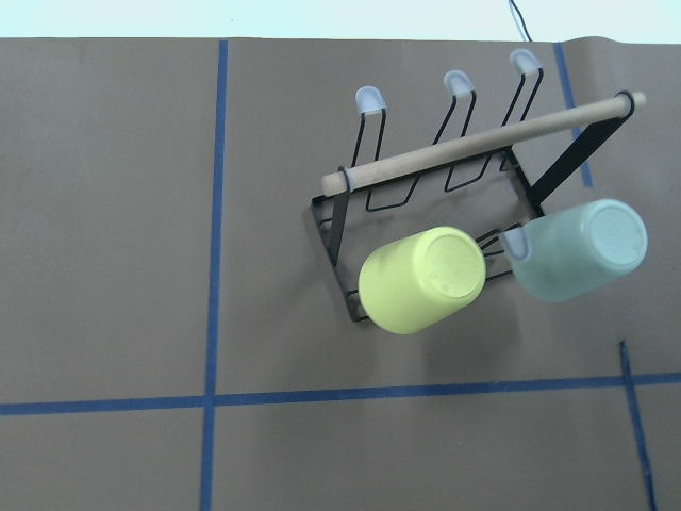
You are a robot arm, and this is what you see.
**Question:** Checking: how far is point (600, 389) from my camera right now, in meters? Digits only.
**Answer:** 0.477

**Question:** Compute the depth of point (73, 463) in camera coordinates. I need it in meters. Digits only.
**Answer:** 0.423

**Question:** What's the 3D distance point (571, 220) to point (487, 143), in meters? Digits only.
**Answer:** 0.089

